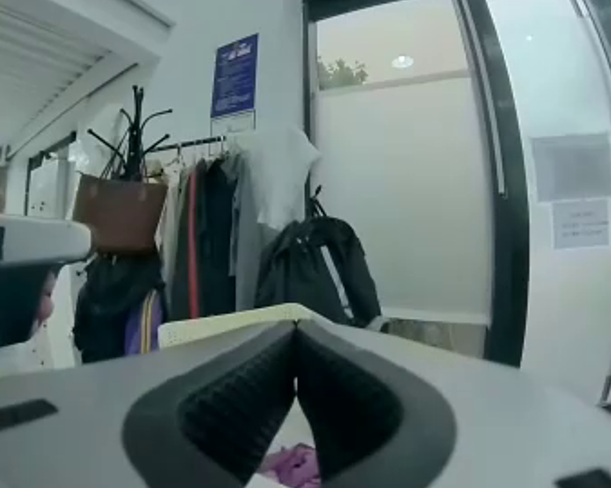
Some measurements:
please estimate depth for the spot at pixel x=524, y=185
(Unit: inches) 40.2 in
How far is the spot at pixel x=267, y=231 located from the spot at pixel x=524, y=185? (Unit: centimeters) 113.8 cm
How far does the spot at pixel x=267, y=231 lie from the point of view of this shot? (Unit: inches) 40.6 in
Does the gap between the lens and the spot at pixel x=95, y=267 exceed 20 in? Yes
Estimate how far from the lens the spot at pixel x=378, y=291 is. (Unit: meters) 1.408 m
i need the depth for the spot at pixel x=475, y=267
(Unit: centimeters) 119.2 cm
